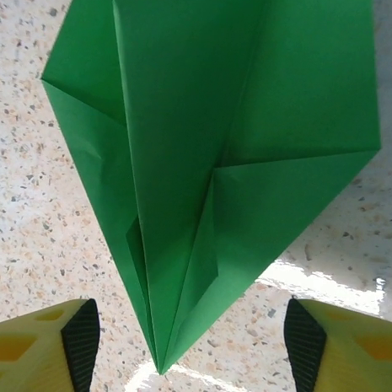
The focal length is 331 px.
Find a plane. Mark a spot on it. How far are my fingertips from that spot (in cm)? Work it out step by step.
Where the fingertips would meet: at (191, 315), depth ≈ 9.3 cm
Plane: at (203, 148), depth ≈ 10.4 cm
Forward = object depth − fingertip depth = 10.4 − 9.3 = 1.1 cm
Right of the fingertips ≈ 0.4 cm
Down from the fingertips ≈ -4.9 cm
Straight-line distance = √(forward² + right² + down²) = √(1.1² + 0.4² + (-4.9)²) = 5.0 cm
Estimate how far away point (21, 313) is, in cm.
18.5
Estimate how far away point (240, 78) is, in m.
0.102
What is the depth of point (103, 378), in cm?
17.4
